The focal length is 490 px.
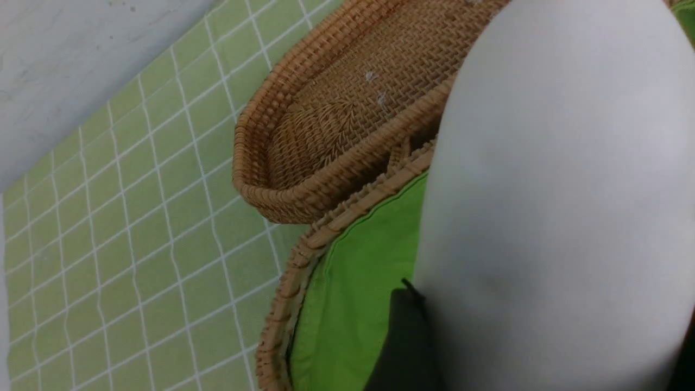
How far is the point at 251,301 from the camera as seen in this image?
37.5 cm

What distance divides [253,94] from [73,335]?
0.919 ft

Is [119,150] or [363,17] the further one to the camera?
[119,150]

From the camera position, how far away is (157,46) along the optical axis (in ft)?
1.76

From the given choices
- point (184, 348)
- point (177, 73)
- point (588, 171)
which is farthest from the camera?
point (177, 73)

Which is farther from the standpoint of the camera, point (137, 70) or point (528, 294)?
point (137, 70)

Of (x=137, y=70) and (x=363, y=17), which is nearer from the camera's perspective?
(x=363, y=17)

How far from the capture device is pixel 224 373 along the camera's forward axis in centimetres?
36.9

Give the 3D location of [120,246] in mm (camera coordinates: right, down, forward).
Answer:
(-217, 43, 463)

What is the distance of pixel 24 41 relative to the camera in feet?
1.58

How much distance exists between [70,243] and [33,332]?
0.09 metres

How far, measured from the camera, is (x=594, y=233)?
0.08m

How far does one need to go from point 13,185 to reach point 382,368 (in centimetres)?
64.1

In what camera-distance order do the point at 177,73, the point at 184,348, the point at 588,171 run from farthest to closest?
the point at 177,73
the point at 184,348
the point at 588,171

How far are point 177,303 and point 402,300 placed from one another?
1.140ft

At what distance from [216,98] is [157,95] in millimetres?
82

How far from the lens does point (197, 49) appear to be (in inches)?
19.44

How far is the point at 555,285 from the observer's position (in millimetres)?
82

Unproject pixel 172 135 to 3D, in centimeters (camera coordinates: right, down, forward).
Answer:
(-17.3, -6.4, 47.6)

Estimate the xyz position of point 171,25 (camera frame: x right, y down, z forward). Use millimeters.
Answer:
(-192, -188, 526)

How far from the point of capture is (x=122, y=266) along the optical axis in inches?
17.87

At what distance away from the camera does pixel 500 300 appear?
0.09 meters

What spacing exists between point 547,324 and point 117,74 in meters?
0.57
